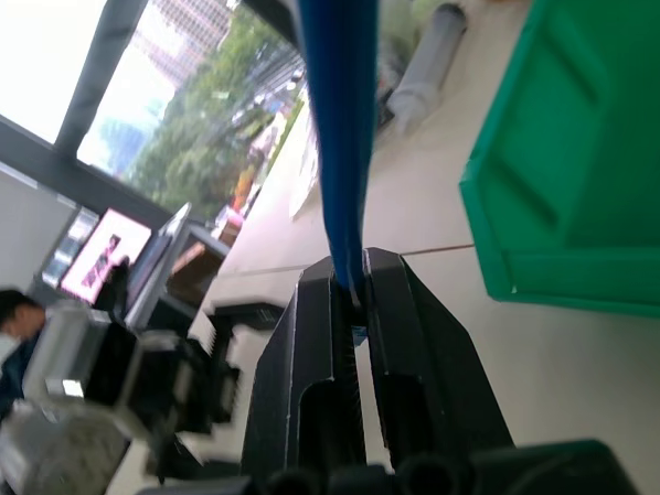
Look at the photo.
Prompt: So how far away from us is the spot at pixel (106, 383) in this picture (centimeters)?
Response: 21.3 centimeters

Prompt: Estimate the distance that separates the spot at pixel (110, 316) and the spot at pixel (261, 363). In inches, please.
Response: 7.5 inches

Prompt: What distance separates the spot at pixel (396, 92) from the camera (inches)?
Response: 17.4 inches

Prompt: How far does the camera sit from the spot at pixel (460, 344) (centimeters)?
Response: 6.8 centimeters

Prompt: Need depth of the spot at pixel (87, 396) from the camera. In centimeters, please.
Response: 20.2 centimeters

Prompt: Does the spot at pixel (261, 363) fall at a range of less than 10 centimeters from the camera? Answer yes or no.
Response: yes

